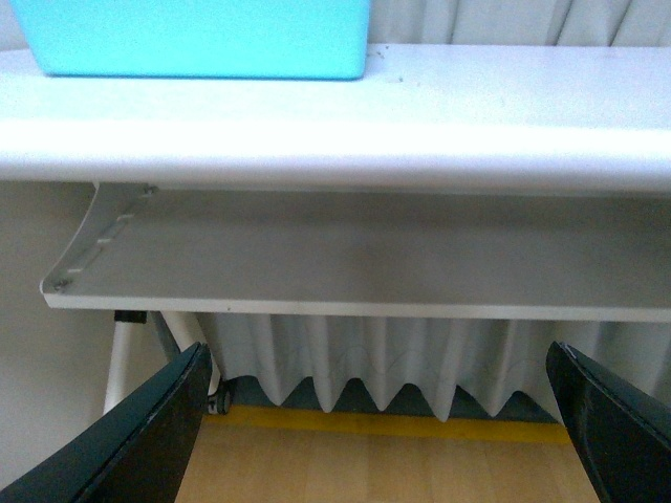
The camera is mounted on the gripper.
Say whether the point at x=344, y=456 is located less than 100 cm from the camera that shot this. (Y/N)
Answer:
Y
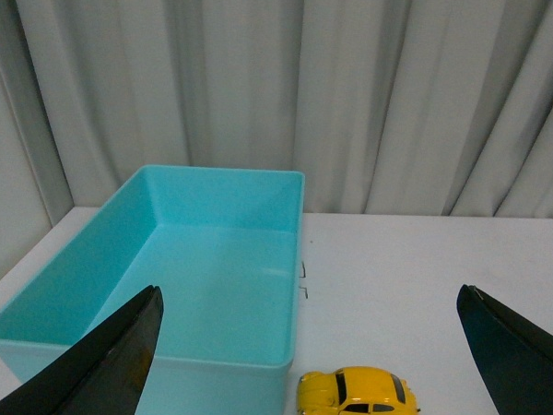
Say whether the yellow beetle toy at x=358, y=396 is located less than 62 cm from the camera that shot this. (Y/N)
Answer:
Y
